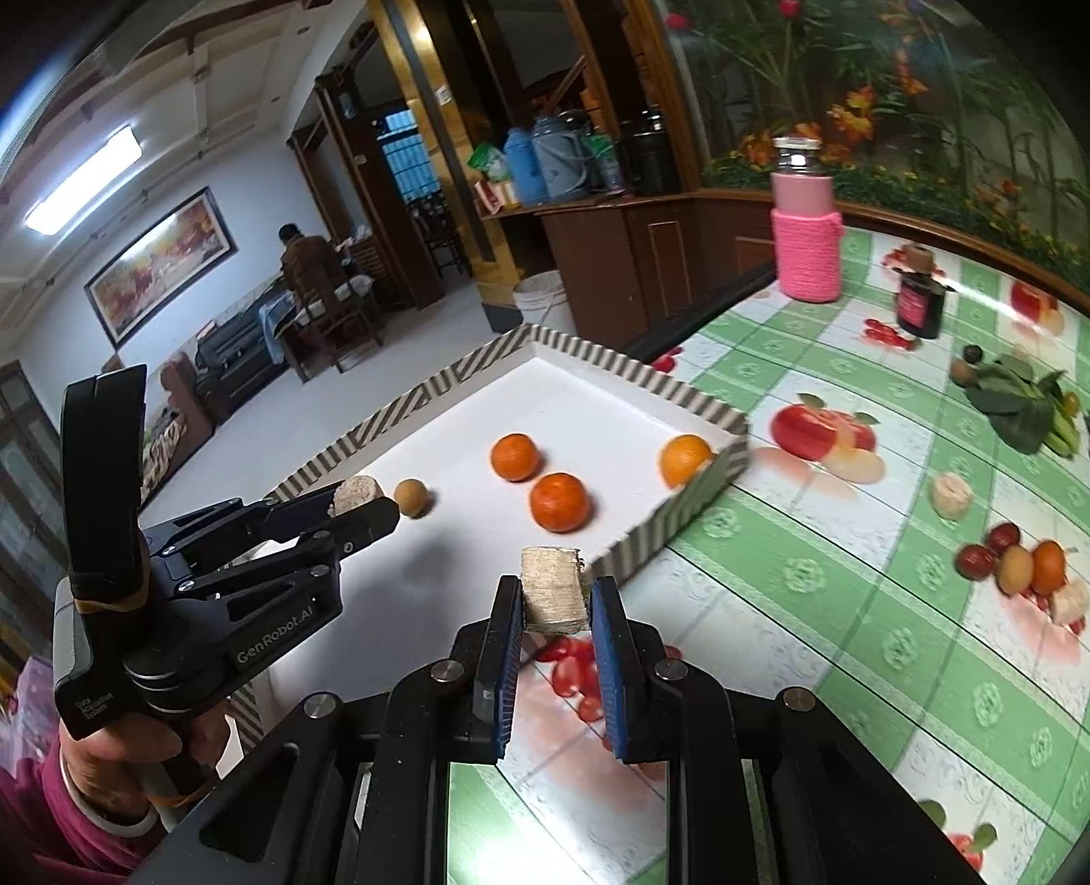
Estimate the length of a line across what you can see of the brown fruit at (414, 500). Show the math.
True size ≈ 2.7 cm
Opposite edges: (398, 484), (427, 513)
Apparent size = √((427 − 398)² + (513 − 484)²) = 41 px
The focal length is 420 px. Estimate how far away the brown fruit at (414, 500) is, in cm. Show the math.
Distance from the camera = focal length × true size ÷ apparent size = 420 × 2.7 ÷ 41 = 27.7 cm
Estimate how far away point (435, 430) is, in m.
0.334
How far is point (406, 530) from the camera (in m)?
0.266
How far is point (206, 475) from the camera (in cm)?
251.2
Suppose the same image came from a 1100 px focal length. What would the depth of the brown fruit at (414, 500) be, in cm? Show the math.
Distance from the camera = focal length × true size ÷ apparent size = 1100 × 2.7 ÷ 41 = 72.4 cm
